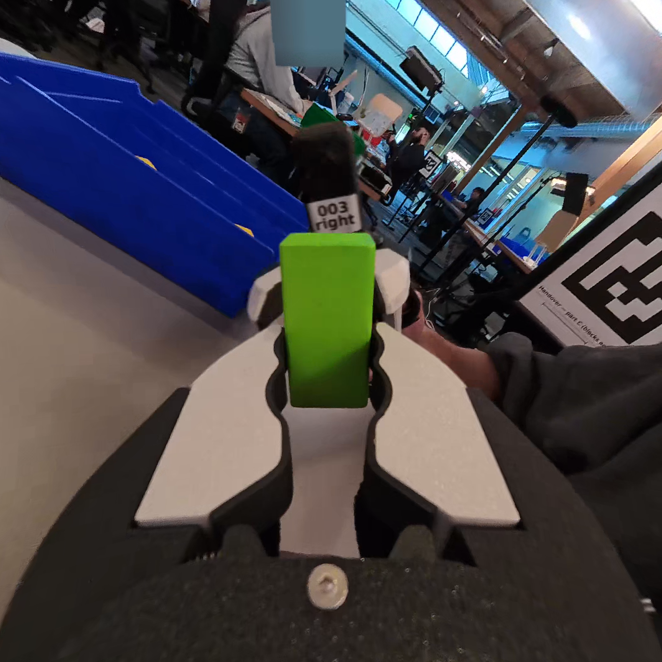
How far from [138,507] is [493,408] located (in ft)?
0.27

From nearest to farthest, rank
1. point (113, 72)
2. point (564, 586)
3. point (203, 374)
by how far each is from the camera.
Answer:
1. point (564, 586)
2. point (203, 374)
3. point (113, 72)

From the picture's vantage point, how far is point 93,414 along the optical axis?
227 millimetres

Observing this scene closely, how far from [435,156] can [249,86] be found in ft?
11.54

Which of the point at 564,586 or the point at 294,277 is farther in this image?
the point at 294,277

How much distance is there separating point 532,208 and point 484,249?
103.9cm

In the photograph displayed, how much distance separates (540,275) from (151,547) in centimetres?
69.9

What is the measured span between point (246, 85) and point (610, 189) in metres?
3.66

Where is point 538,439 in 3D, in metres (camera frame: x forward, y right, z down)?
(0.375, 0.238, 0.126)

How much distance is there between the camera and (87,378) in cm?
24.4

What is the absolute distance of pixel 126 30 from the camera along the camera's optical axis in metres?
3.02

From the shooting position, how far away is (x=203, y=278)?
36.3cm

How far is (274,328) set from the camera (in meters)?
0.12

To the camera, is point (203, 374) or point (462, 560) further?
point (203, 374)

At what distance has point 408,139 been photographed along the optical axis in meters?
3.59

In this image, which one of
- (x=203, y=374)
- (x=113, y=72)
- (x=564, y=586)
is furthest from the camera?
(x=113, y=72)

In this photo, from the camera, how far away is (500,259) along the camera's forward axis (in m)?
2.89

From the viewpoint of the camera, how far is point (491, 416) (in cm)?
8.2

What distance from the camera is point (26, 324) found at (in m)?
0.25

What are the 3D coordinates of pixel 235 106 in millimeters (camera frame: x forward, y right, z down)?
(1994, -533, -1256)

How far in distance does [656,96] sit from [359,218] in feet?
16.07

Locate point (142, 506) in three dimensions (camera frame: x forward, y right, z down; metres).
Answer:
(0.062, -0.035, 0.033)
